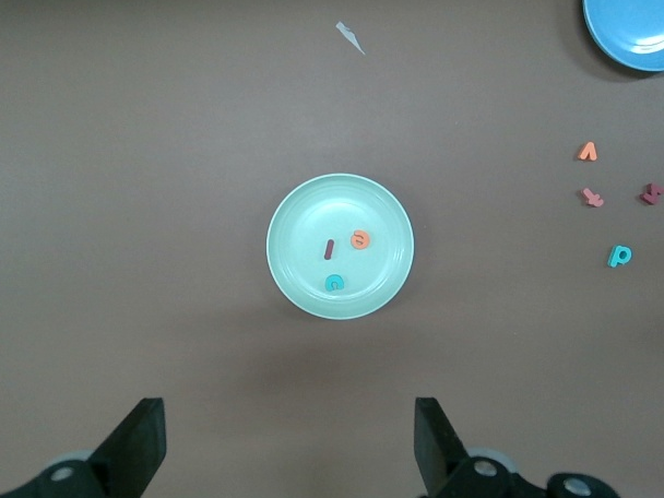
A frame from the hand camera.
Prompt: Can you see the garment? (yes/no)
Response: no

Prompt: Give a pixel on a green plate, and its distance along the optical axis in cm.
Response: [293, 215], 57.9 cm

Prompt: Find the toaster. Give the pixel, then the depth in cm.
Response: I don't see any toaster in this image.

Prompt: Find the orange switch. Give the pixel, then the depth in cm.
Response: I'd need a view that shows the orange switch, and this one doesn't.

